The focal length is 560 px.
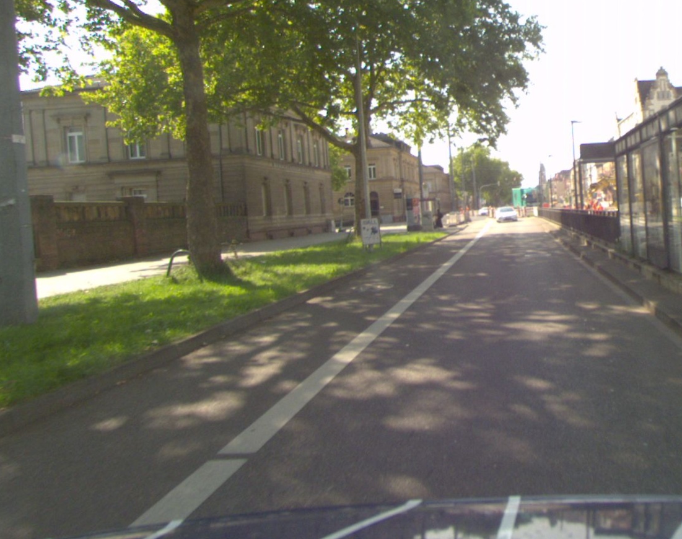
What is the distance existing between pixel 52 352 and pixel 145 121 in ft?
63.6

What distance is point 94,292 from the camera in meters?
16.0

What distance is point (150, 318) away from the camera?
33.8 ft

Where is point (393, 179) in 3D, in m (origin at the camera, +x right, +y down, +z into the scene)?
(7.49, -11.99, 76.65)

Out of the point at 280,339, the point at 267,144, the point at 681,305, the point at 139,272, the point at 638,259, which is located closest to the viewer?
the point at 681,305

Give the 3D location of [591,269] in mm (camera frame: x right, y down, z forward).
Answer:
(5873, 78, 12382)

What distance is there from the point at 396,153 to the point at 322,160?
32.2m

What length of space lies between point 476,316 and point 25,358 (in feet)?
17.5

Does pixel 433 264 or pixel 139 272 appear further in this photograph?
pixel 139 272

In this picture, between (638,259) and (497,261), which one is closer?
(638,259)

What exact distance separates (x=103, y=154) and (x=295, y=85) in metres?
18.1

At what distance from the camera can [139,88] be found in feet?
82.8

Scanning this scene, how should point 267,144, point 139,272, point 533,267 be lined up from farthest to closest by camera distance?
point 267,144 → point 139,272 → point 533,267

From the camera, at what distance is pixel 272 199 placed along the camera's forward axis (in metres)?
39.4

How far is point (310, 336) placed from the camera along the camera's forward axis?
319 inches

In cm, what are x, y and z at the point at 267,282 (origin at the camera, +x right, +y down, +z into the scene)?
(-143, 26, 1399)

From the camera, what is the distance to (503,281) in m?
11.7

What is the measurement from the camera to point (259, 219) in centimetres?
3766

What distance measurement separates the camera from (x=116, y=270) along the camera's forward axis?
22383 millimetres

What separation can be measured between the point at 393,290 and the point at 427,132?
26111 mm

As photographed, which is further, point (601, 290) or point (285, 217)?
point (285, 217)

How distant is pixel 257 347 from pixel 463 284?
522 centimetres

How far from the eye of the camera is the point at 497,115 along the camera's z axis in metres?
28.2
